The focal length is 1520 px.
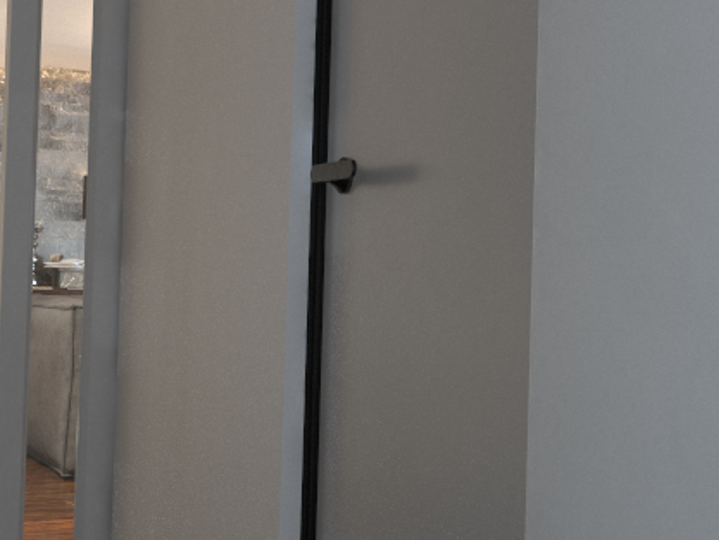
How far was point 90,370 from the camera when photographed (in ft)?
11.5

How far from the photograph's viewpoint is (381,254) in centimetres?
232

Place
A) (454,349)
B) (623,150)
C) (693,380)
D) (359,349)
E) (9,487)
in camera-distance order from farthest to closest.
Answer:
1. (9,487)
2. (359,349)
3. (454,349)
4. (623,150)
5. (693,380)

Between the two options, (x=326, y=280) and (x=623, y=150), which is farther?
(x=326, y=280)

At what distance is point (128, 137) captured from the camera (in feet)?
11.5

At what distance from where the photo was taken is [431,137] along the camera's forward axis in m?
2.18

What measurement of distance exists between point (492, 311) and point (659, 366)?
76cm

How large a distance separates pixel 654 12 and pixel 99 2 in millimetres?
2438

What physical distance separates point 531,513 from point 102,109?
2303 mm

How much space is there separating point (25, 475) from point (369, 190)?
4.71ft

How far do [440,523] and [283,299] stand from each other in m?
0.58

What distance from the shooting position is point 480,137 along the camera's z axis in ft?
6.70

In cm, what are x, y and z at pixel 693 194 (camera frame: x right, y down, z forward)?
(27, -6, 121)

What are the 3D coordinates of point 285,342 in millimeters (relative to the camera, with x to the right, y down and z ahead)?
(-123, 120, 2533)

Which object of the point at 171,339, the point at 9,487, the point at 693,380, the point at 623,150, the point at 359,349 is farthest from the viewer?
the point at 9,487

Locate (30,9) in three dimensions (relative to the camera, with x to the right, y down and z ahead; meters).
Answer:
(-0.74, -0.59, 3.42)

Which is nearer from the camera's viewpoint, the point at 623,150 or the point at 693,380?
the point at 693,380

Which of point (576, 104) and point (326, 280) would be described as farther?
point (326, 280)

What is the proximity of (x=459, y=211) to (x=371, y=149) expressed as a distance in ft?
1.05

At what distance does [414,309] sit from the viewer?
221 cm

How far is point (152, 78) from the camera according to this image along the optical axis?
3.33 metres

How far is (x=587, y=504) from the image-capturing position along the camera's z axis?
1338 millimetres

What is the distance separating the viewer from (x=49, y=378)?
3.46 metres
